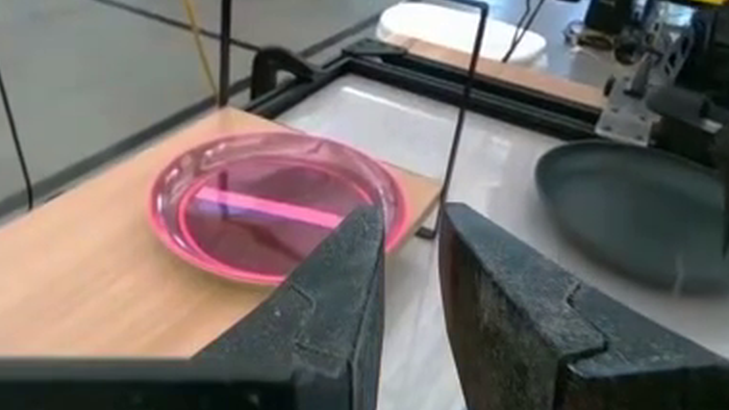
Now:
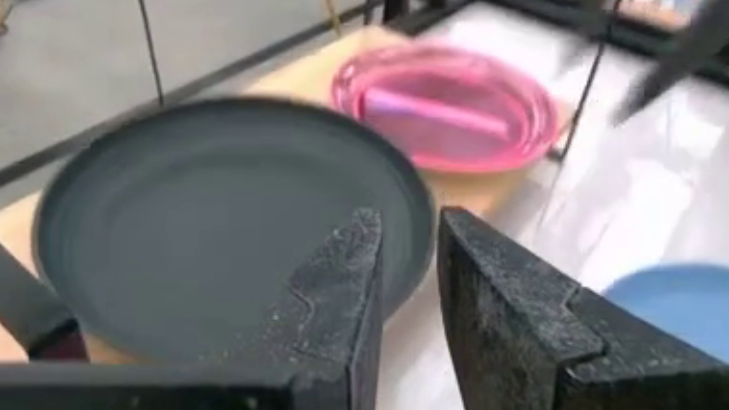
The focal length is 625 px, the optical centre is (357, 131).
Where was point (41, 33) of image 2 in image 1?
out of view
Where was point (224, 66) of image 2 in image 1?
[107, 147]
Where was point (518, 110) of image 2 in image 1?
[377, 193]
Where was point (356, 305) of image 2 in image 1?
on the gripper
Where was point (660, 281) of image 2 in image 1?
hidden
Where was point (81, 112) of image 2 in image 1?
out of view
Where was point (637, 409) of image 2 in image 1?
on the gripper
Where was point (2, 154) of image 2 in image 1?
out of view
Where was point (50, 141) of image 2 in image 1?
out of view
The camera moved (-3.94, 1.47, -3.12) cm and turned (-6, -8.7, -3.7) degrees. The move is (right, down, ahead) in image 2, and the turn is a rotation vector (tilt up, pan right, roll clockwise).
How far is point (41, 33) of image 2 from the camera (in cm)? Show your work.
Match in image 1: out of view, so can't triangulate
Estimated depth: about 229.4 cm
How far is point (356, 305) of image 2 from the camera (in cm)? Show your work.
Match in image 1: it moves with the camera, so can't triangulate
Estimated depth: about 6.9 cm
